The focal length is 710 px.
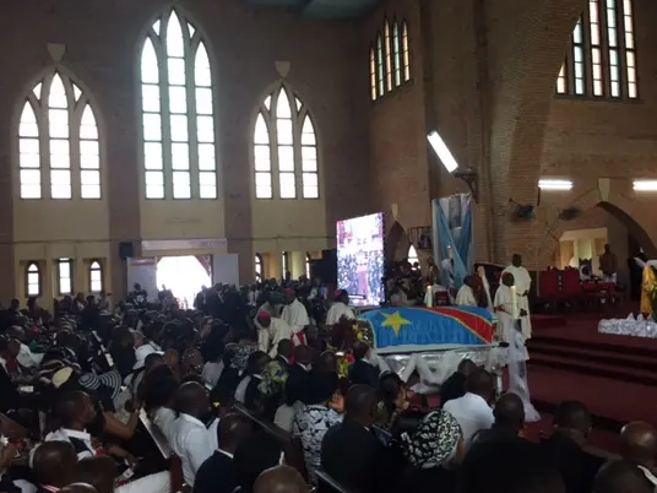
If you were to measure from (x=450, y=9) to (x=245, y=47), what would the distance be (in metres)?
7.22

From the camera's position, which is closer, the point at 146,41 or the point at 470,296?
the point at 470,296

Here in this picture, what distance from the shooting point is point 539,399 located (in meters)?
7.79

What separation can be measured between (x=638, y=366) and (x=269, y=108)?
15.3 metres

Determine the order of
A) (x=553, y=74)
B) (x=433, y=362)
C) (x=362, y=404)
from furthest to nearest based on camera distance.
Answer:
(x=553, y=74)
(x=433, y=362)
(x=362, y=404)

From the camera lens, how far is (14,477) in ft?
13.3

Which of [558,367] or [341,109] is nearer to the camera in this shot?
[558,367]

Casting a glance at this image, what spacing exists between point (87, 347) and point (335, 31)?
54.8 ft

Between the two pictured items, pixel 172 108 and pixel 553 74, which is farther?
pixel 172 108

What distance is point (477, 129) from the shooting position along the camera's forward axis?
50.3 ft

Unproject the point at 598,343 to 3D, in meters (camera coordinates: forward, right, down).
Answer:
(9.47, 3.58, 1.29)

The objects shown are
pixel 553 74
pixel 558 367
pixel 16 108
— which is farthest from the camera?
pixel 16 108

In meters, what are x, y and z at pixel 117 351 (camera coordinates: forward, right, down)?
(6.59, -1.96, 0.97)

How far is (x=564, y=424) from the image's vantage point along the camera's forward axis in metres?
3.47

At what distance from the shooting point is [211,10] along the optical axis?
20.8 m

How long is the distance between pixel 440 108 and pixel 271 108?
6.39 meters

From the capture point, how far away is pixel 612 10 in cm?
1677

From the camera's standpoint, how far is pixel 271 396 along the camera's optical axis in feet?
17.4

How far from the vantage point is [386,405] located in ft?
15.4

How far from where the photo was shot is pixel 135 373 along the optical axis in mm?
6028

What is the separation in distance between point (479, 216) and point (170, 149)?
9.81 m

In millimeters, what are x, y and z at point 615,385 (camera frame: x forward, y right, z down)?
(8106, 3263, 1580)

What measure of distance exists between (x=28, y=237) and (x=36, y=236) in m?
0.19
